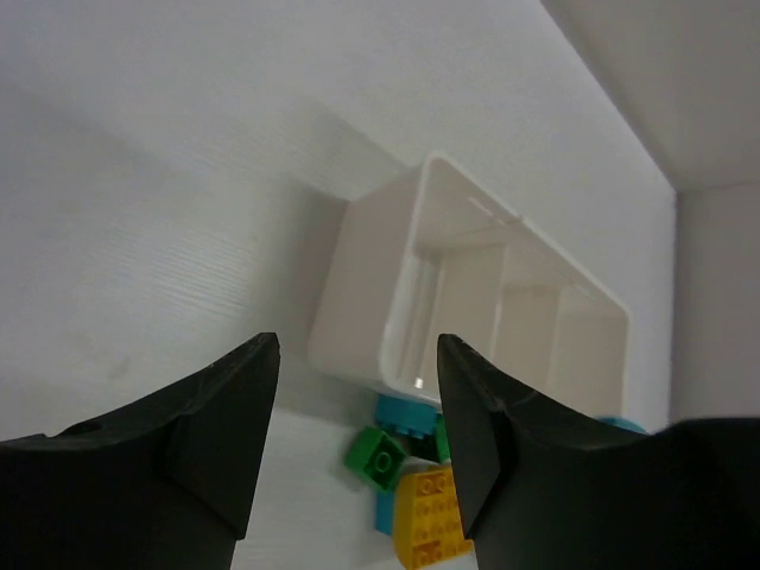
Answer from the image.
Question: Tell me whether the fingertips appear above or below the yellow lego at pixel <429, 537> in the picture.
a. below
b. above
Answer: b

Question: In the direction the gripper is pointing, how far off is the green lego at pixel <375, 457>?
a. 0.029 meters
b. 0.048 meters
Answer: a

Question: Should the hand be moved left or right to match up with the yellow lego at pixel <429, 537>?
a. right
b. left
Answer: a

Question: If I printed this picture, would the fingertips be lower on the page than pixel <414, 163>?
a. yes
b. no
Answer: a

